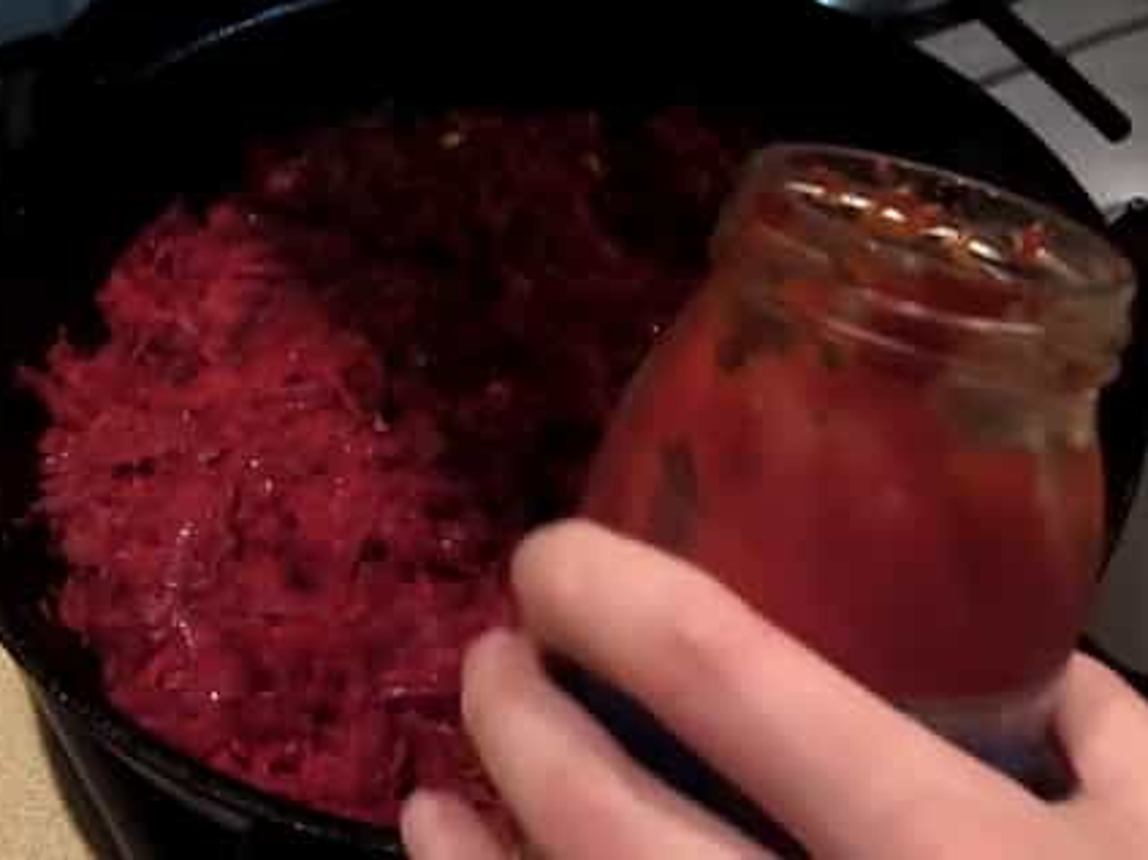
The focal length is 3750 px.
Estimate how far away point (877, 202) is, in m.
0.59
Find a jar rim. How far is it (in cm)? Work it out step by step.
Position in the image: (937, 253)
Endpoints: (742, 188), (1127, 318)
Size in the image = √((1127 − 742)² + (318 − 188)²) = 406 px
Actual size ≈ 6.3 cm
Distance from the camera = focal length × actual size ÷ size in the image = 3750 × 6.3 ÷ 406 = 58.2 cm
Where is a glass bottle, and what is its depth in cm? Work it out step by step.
Position in the image: (888, 435)
Endpoints: (796, 147), (1019, 777)
Size in the image = √((1019 − 796)² + (777 − 147)²) = 668 px
Actual size ≈ 10.4 cm
Distance from the camera = focal length × actual size ÷ size in the image = 3750 × 10.4 ÷ 668 = 58.4 cm
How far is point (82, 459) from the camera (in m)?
0.90
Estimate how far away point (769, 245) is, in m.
0.59
